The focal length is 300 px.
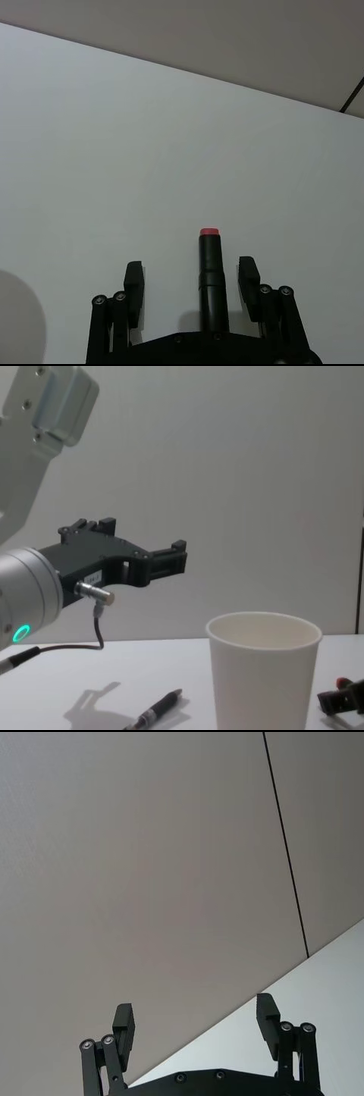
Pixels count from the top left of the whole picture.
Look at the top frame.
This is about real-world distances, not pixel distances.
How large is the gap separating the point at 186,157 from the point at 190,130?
28mm

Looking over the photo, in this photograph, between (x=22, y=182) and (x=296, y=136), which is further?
(x=296, y=136)

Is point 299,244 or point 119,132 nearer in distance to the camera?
point 299,244

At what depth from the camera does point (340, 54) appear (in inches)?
9.83

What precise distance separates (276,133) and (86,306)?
0.20 m

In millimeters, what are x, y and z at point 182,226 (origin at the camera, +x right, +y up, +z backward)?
(0, -33, -220)

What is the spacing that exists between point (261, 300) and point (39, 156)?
198 mm

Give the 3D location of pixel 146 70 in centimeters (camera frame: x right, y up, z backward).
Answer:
(-3.5, 10.9, -29.3)

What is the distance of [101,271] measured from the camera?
0.659 feet

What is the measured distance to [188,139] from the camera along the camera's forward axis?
0.26 meters

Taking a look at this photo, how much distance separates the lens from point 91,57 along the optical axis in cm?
29.9

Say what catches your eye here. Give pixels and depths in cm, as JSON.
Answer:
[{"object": "red-tipped pen", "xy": [211, 273], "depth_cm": 16.6}]

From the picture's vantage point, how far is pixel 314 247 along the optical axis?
21.8 centimetres

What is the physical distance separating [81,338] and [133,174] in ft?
0.39

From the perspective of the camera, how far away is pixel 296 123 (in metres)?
0.27

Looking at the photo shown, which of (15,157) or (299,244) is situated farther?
(15,157)

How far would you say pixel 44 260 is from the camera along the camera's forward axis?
0.20 meters

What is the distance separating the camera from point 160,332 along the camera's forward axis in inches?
7.28
